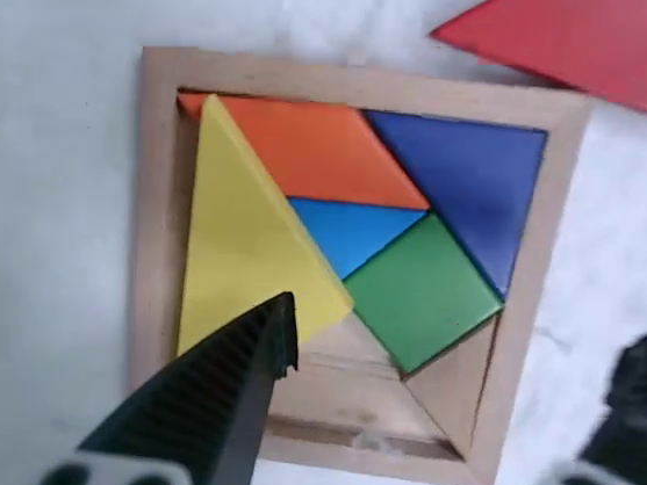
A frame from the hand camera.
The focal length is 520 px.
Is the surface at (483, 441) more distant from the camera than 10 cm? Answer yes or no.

Yes

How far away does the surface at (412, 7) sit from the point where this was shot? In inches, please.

In this image, the depth of the surface at (412, 7) is roughly 5.6 in.

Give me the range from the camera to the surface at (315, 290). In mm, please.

The range from the camera to the surface at (315, 290) is 154 mm.

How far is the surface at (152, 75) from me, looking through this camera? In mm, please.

In this image, the depth of the surface at (152, 75) is roughly 143 mm.

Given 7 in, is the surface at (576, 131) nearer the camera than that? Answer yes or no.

Yes

